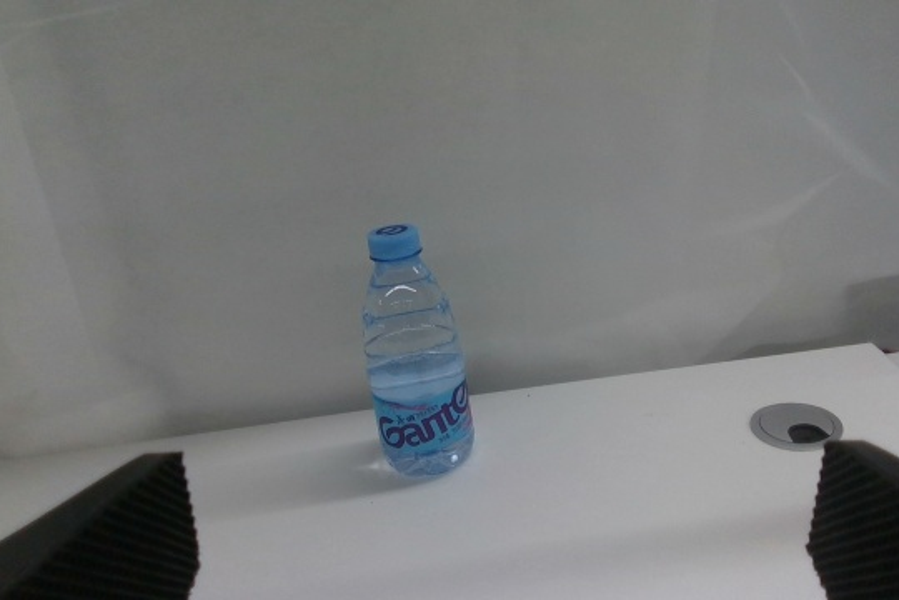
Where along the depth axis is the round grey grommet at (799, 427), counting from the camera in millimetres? 503 millimeters
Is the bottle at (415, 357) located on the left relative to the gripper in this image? yes
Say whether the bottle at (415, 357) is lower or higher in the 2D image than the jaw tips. higher
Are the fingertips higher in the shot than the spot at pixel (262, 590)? yes
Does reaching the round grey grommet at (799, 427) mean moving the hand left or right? right
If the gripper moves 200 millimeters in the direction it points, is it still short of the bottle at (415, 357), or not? yes
